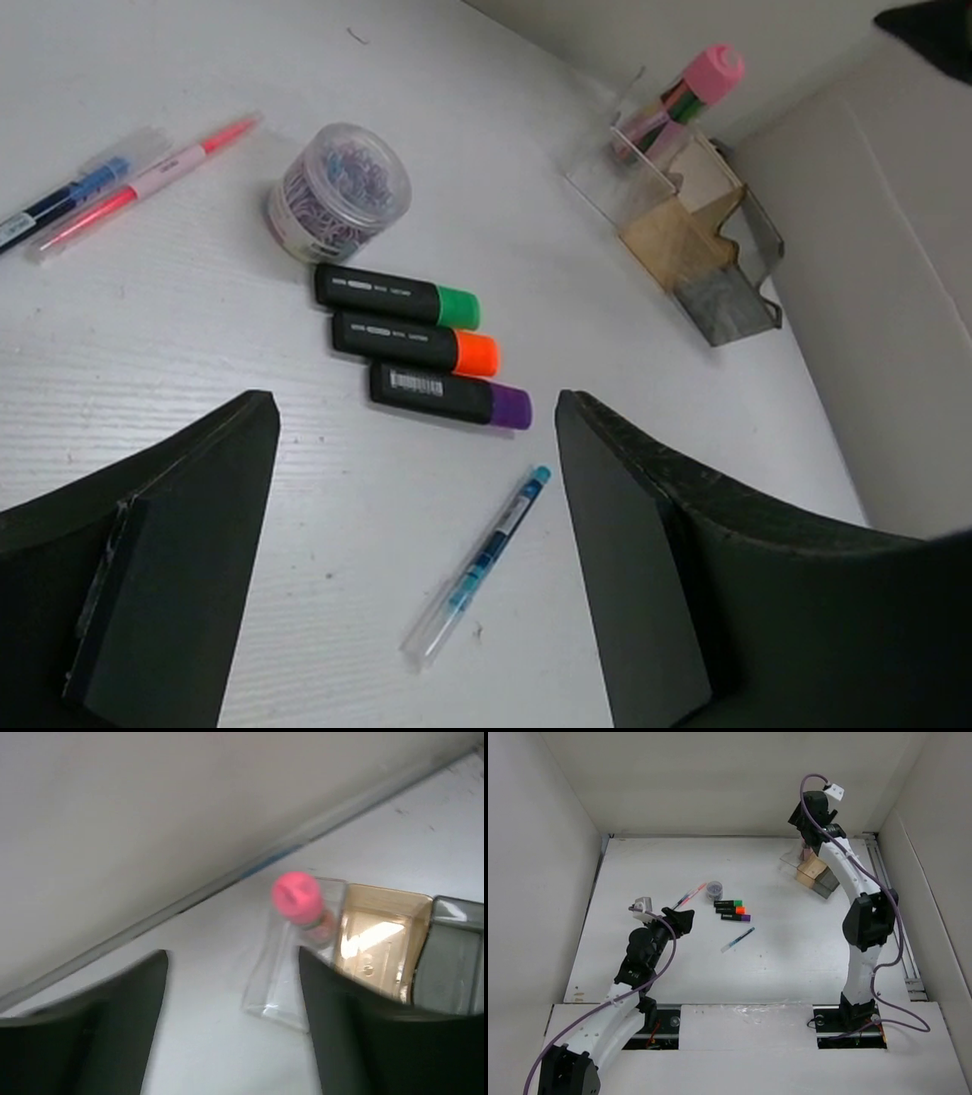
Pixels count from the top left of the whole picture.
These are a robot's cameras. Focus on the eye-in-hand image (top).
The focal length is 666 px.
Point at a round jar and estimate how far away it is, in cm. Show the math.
Location: (339, 192)
Edges: (285, 249), (389, 145)
Apparent span = sqrt((389 - 285)**2 + (249 - 145)**2) = 147 px
Physical span ~ 7.8 cm
Distance = focal length * physical span / apparent span = 666 * 7.8 / 147 = 35.3 cm
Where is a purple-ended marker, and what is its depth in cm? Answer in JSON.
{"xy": [445, 394], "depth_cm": 36.1}
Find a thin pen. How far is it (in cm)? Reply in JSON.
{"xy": [478, 565], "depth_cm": 33.7}
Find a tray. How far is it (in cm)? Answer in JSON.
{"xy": [677, 240], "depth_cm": 56.9}
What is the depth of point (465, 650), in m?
0.32
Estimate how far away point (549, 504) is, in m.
0.40
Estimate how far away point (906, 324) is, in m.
0.74
